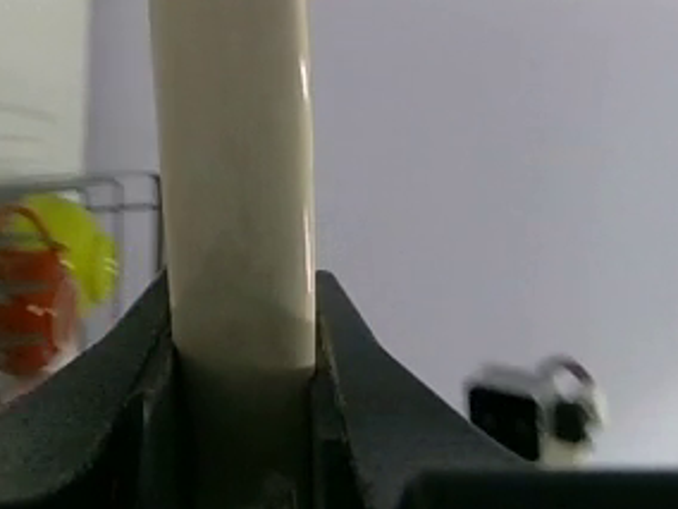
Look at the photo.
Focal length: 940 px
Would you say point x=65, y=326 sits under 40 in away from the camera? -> Yep.
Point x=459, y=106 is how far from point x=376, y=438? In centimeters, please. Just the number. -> 89
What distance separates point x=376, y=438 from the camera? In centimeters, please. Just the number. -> 8
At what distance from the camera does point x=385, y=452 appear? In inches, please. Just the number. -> 3
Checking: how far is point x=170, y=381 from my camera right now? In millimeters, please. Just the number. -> 101
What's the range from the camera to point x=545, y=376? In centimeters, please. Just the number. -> 48
